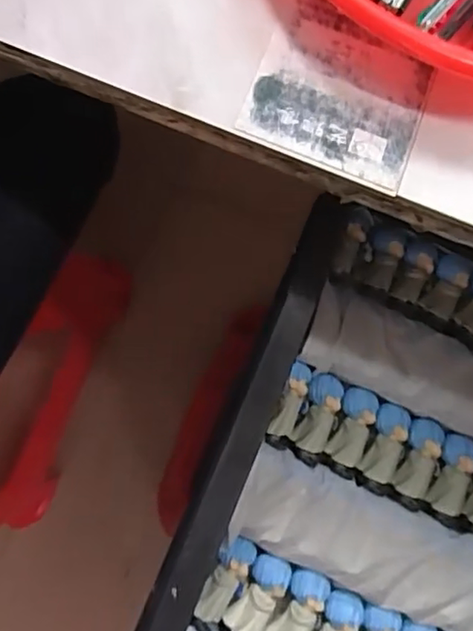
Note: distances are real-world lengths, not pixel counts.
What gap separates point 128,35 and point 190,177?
786 mm

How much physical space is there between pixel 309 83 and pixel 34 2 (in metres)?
0.138

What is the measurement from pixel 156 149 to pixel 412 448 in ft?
2.347

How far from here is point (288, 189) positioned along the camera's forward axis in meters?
1.035

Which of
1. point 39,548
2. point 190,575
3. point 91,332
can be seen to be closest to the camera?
point 190,575

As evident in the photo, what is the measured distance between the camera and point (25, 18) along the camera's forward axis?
25.3 centimetres

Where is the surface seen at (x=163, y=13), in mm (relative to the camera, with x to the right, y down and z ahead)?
(-36, -148, 262)

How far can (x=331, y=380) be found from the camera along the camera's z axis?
0.471 meters

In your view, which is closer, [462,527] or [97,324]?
[462,527]

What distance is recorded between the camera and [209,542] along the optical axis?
40.0 cm

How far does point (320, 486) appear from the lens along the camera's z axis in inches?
18.31

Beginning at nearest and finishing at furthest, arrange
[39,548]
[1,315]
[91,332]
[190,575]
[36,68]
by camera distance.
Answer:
1. [36,68]
2. [190,575]
3. [1,315]
4. [91,332]
5. [39,548]

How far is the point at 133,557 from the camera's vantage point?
3.166 ft

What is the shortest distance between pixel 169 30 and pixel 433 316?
313 mm

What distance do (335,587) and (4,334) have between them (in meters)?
0.298

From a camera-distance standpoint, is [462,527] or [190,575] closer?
[190,575]

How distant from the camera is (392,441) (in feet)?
1.555

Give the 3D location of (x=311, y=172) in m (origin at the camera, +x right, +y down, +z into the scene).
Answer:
(0.035, -0.068, 0.268)

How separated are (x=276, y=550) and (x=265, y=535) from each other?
1.3 cm

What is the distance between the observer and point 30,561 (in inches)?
38.31

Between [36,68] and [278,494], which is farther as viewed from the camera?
[278,494]

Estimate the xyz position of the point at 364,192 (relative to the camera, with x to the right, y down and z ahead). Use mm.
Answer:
(60, -59, 268)

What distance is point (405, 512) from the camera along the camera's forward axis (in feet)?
1.548
